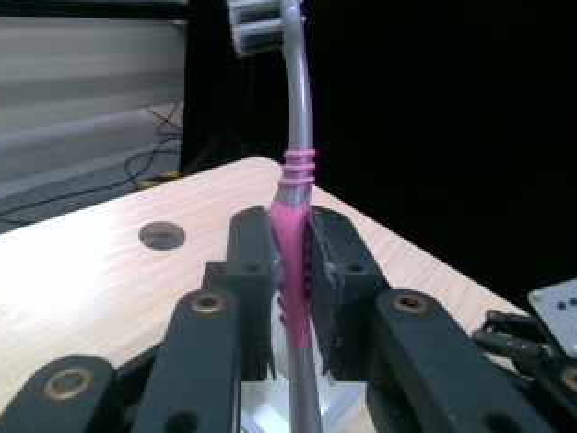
[request] Tell me the distance between pixel (247, 83) and pixel (388, 400). (in millimeters) Leave out the unit.
[reply] 1408
[request] Camera-to-pixel (424, 374) range, in millimeters? Leave out the unit.
[reply] 57
[request] I need the actual distance from pixel (257, 122) to pixel (424, 374), not the on-screen one. (in millimeters) Leave out the unit.
[reply] 1428
[request] Estimate the camera's range to pixel (30, 352). (in millimeters) Leave out the unit.
[reply] 277
[request] Tell me the distance from the camera to pixel (247, 83). (in millimeters) Leave out the unit.
[reply] 1381
